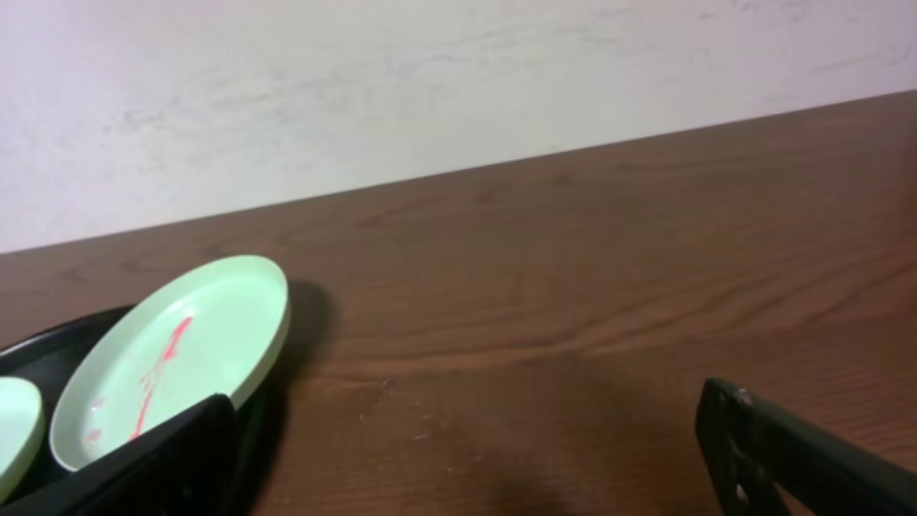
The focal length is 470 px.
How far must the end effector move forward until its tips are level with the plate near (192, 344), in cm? ~23.7 cm
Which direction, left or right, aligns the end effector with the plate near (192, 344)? left
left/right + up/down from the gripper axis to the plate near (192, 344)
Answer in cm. left: 21.4 cm, down: 14.9 cm
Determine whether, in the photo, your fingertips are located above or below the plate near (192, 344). below
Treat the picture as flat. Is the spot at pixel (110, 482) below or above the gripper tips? below
